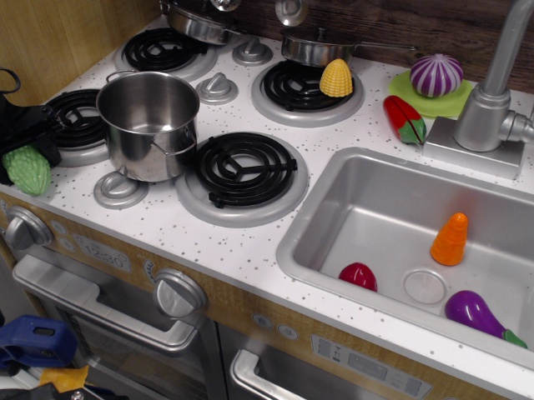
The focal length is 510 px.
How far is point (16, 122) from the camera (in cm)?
46.9
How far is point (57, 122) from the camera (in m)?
0.488
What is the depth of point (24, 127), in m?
0.466
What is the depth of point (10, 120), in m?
0.471
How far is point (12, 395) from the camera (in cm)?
21.2
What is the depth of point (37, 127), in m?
0.479
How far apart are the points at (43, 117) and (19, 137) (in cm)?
3.7
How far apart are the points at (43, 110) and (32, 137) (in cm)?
2.9
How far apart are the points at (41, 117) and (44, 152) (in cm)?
4.1
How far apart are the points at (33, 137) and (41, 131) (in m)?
0.010
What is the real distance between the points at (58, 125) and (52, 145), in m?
0.021
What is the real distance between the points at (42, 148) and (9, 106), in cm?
4.9
